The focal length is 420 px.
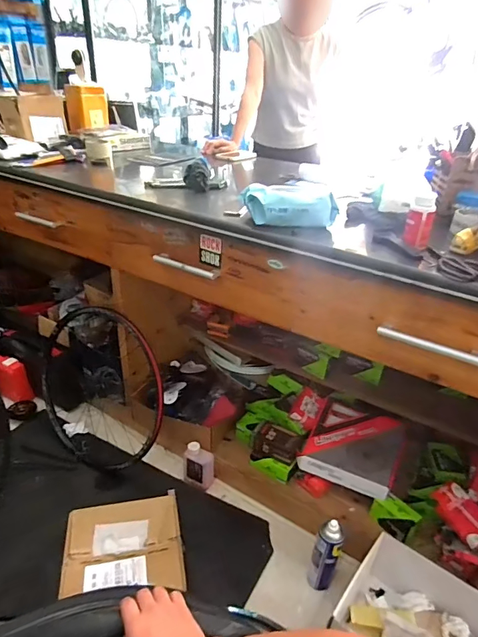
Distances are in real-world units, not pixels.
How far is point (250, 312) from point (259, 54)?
4.657ft

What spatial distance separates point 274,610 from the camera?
1059 mm

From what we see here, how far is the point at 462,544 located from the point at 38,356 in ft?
4.731

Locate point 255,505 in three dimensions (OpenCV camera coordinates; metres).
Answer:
(0.051, 0.592, 1.291)

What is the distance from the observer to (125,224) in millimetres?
1175

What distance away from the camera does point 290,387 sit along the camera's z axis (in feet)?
4.637

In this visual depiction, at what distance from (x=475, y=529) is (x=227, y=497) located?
27.41 inches

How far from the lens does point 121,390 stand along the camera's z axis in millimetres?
1469

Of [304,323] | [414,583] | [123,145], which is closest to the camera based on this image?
[304,323]

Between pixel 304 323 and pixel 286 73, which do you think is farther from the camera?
pixel 286 73

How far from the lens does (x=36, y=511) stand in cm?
112.0

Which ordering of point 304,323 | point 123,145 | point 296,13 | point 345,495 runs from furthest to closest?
point 296,13 > point 123,145 > point 345,495 > point 304,323

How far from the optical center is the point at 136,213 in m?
1.134

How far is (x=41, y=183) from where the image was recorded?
51.77 inches

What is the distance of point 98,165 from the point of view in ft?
4.850

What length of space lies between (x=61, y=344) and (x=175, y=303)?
43.8 cm

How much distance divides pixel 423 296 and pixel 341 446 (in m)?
0.631

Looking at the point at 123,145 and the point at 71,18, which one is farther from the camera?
the point at 71,18

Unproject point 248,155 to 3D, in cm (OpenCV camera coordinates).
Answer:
(3.8, -68.8, 183.5)

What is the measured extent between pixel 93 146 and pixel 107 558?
1.329 metres

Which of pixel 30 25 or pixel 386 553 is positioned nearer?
pixel 386 553

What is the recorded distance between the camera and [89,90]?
1640mm

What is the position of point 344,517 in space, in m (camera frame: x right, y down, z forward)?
(0.302, 0.572, 1.174)
